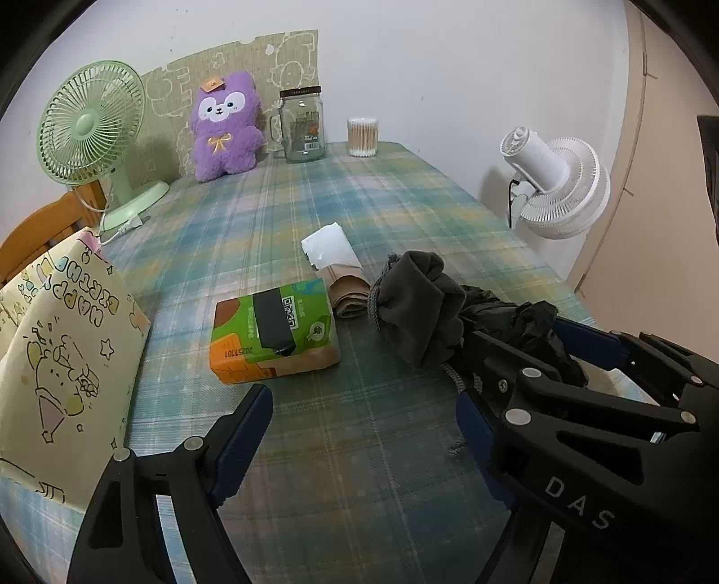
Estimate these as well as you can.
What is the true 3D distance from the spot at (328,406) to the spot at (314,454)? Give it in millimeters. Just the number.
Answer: 28
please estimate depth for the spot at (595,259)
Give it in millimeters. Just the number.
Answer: 832
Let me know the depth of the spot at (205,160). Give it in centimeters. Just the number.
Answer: 38.0
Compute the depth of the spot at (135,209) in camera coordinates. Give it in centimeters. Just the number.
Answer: 35.1
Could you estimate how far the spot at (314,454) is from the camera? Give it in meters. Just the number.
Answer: 0.122
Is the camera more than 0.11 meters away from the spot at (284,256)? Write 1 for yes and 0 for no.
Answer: 1
